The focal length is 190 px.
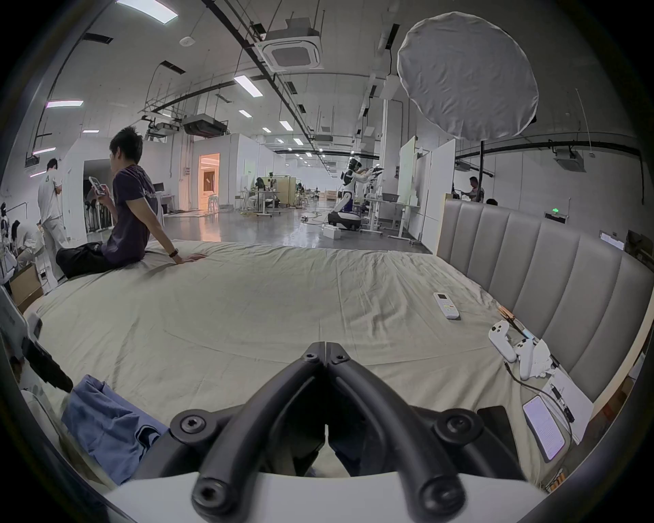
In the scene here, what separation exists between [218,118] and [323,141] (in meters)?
4.299

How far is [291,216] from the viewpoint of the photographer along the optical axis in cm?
546.3

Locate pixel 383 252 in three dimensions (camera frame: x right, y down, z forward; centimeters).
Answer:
(31.0, -5.2, 103.6)

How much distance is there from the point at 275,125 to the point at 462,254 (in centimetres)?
820.2

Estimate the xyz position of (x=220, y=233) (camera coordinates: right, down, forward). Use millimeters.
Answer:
(-2152, -568, 3507)

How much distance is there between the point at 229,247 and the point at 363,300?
775mm

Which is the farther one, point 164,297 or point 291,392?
point 164,297

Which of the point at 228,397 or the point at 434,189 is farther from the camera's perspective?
the point at 434,189

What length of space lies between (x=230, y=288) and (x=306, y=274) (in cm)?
27.8

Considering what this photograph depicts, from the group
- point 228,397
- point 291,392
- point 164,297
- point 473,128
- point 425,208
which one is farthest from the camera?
point 425,208

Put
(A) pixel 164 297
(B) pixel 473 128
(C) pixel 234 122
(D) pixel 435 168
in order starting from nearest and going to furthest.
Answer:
1. (A) pixel 164 297
2. (B) pixel 473 128
3. (D) pixel 435 168
4. (C) pixel 234 122

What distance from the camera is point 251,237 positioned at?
3304 millimetres

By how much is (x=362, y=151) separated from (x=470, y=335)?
7741 millimetres

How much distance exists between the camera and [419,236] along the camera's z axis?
3443mm

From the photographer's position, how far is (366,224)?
4657mm

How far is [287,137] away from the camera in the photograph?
6.674m

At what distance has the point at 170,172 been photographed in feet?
17.283

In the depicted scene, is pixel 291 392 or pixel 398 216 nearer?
pixel 291 392

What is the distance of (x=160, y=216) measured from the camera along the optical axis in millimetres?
2064

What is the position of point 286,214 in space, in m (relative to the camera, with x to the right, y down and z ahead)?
(-1.302, -1.516, 5.916)

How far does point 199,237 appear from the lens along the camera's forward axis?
3.172 metres

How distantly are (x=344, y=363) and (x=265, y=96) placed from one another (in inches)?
313.02

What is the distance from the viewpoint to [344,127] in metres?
6.567
